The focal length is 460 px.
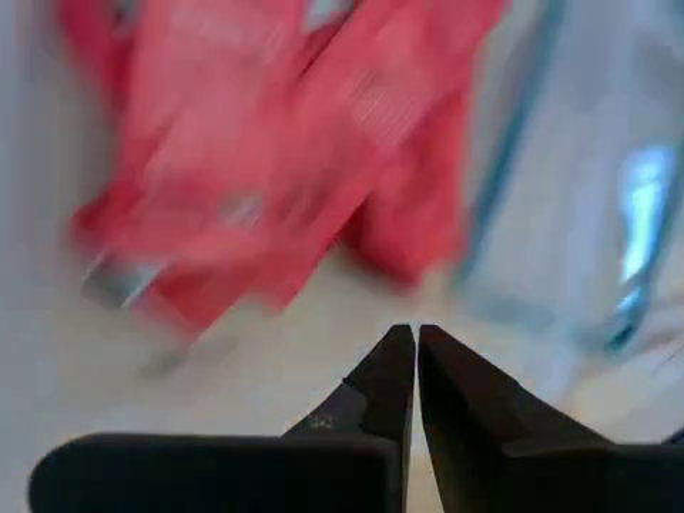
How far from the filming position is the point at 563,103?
259 mm

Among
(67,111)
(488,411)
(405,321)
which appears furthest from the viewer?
(405,321)

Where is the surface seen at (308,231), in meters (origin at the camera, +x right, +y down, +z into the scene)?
(-0.012, -0.009, 0.171)

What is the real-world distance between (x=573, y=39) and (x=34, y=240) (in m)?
0.275

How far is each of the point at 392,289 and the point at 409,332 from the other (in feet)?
0.421

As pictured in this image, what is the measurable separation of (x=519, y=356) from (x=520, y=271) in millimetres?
59

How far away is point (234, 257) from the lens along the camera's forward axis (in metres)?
0.159

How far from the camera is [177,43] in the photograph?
0.459 ft

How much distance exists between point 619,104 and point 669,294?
0.565 ft

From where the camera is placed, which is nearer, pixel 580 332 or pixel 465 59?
pixel 465 59

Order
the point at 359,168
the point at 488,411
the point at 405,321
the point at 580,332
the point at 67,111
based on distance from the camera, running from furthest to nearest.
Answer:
the point at 580,332 > the point at 405,321 > the point at 359,168 > the point at 67,111 > the point at 488,411

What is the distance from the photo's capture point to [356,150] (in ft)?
0.573

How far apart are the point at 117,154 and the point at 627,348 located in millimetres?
369

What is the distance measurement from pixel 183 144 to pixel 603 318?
304mm

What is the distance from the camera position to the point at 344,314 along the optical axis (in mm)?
213

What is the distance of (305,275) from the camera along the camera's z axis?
174 millimetres

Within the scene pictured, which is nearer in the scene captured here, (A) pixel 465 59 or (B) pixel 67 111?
(B) pixel 67 111

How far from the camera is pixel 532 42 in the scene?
0.781ft

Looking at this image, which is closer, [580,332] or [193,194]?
[193,194]

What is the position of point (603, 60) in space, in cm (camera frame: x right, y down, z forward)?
(15.5, -11.6, 26.8)

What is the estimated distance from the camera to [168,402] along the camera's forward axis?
7.03 inches

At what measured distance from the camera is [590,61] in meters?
0.263

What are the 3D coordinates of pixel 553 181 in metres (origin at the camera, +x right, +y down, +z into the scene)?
(0.124, -0.044, 0.266)
